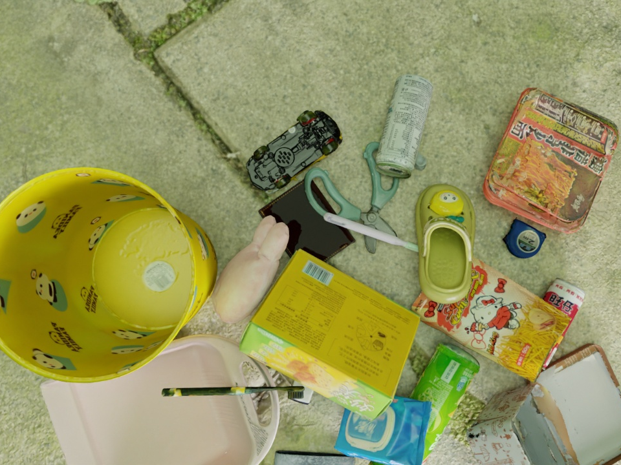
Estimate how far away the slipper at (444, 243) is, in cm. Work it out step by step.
Edge pixels: (444, 183), (444, 304)
Physical span across the view ≈ 17.4 cm
Apparent span = 304 - 183 = 121 px
Focal length ≈ 590 px
Distance = focal length * physical span / apparent span = 590 * 17.4 / 121 = 84.8 cm
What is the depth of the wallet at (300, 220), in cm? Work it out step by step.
Edge pixels: (284, 192), (330, 258)
Physical span across the view ≈ 12.2 cm
Apparent span = sqrt((330 - 284)^2 + (258 - 192)^2) = 80 px
Distance = focal length * physical span / apparent span = 590 * 12.2 / 80 = 90.0 cm
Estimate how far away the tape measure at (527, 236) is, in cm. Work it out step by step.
Edge pixels: (507, 233), (539, 250)
Physical span across the view ≈ 5.7 cm
Apparent span = sqrt((539 - 507)^2 + (250 - 233)^2) = 36 px
Distance = focal length * physical span / apparent span = 590 * 5.7 / 36 = 93.4 cm
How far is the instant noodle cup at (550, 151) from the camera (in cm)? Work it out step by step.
Edge pixels: (575, 104), (526, 218)
Physical span across the view ≈ 18.7 cm
Apparent span = sqrt((575 - 526)^2 + (218 - 104)^2) = 124 px
Distance = focal length * physical span / apparent span = 590 * 18.7 / 124 = 89.0 cm
